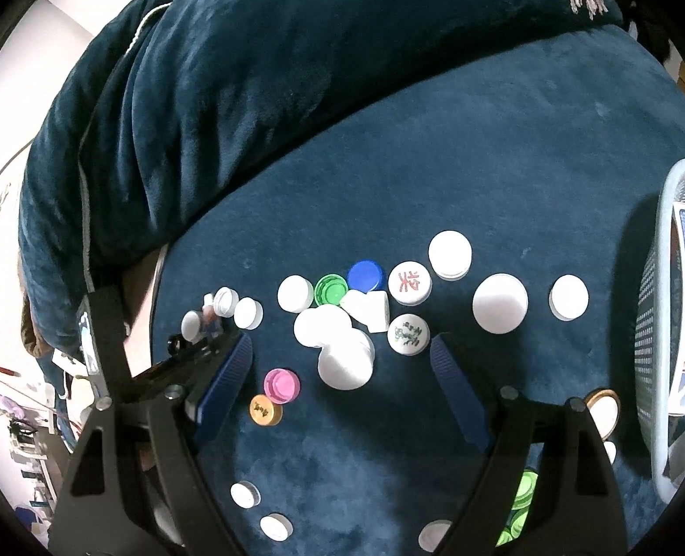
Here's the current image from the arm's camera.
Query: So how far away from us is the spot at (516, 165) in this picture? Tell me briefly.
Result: Roughly 0.175 metres.
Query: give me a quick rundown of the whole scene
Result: A lot of bottle caps and lids, mostly white with a few colored ones, are scattered over a dark blue plush surface. Two dark gripper fingers reach in from the bottom, and part of a light basket shows at the right. Bunched dark blue fabric fills the top, with a cluttered room visible at the left edge.
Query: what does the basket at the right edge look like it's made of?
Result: It looks like molded plastic.
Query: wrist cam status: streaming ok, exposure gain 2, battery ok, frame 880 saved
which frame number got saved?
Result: frame 880
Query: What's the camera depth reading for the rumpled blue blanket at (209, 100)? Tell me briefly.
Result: 0.193 metres, roughly.
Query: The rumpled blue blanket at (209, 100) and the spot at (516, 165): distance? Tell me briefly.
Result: ~0.283 metres
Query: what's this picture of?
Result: A two-fingered gripper over loose bottle caps and lids spread on dark blue soft fabric.
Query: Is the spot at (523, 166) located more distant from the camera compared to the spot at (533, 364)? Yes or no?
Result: Yes
